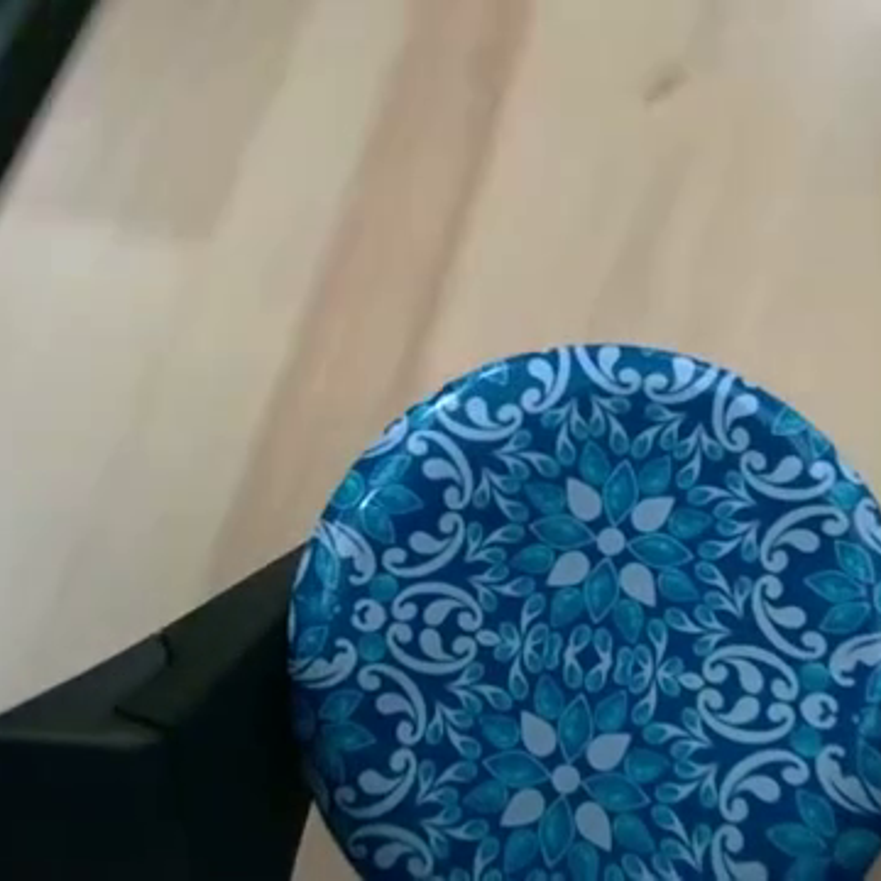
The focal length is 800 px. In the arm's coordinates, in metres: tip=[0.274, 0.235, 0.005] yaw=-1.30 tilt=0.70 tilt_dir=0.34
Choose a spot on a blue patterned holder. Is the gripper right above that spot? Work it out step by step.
Blue patterned holder: pixel (605, 632)
Where the gripper would land: (594, 570)
Gap right in the picture: about -0.001 m
Gap up in the picture: about -0.011 m
Picture right, in the arm's axes = (cos(yaw), sin(yaw)) = (cos(-1.30), sin(-1.30)) = (0.267, -0.964)
Picture up, in the arm's axes = (-sin(yaw), cos(yaw)) = (0.964, 0.267)
Move = gap right * picture right + gap up * picture up = -0.001 * (0.267, -0.964) + (-0.011) * (0.964, 0.267) = (-0.011, -0.002) m
New position = tip + move = (0.274, 0.235) + (-0.011, -0.002) = (0.263, 0.233) m
Distance to move = sqrt((-0.011)^2 + (-0.002)^2) = 0.011 m
Lined up (within 0.02 m)? 0.011 < 0.02, so yes
